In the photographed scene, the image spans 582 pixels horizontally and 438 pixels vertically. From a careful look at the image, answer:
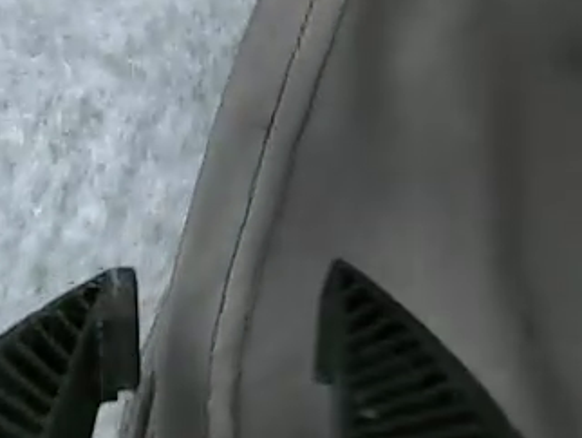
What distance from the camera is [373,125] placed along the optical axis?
0.174 m

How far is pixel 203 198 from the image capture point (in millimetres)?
168

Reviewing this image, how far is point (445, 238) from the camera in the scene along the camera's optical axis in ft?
0.601

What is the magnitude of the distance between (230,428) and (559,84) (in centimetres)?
10.1

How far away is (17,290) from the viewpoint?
0.589 ft

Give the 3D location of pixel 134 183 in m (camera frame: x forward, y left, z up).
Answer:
(0.177, 0.034, 0.008)

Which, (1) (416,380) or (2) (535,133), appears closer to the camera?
(1) (416,380)

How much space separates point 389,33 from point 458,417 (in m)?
0.093

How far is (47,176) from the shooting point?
174 mm

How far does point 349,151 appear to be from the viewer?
0.174 metres

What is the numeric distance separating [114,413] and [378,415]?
0.110 meters

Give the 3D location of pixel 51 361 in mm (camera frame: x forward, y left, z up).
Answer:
(107, 31, -19)

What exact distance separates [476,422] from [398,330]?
0.019 metres

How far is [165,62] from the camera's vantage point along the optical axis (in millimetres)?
171

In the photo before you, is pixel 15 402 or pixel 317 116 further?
pixel 317 116

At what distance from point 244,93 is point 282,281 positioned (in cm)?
3.9

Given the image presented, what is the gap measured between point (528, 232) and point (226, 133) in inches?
2.79

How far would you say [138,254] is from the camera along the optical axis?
0.182 metres

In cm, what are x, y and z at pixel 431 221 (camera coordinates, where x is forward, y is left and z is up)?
(18.2, -2.9, 0.0)

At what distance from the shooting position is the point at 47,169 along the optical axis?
173 mm

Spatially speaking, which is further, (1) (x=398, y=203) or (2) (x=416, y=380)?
(1) (x=398, y=203)
